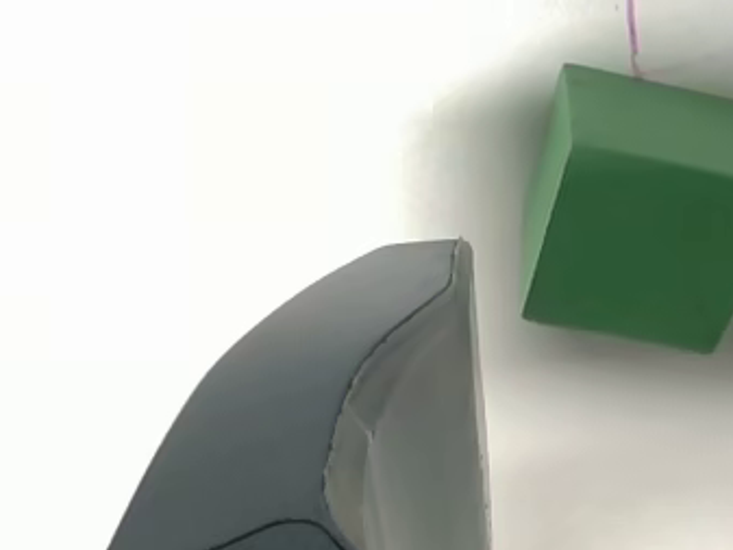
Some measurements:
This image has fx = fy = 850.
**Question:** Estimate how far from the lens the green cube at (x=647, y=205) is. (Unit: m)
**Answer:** Roughly 0.148 metres.

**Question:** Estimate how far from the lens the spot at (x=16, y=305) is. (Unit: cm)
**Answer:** Roughly 23.6 centimetres.

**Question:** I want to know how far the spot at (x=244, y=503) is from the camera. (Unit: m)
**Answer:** Roughly 0.078 metres.

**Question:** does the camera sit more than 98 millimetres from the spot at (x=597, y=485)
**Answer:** Yes.

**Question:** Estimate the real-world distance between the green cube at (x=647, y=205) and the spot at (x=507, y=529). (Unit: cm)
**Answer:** Roughly 14.2 centimetres.

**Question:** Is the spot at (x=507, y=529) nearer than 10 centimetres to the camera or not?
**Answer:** No.

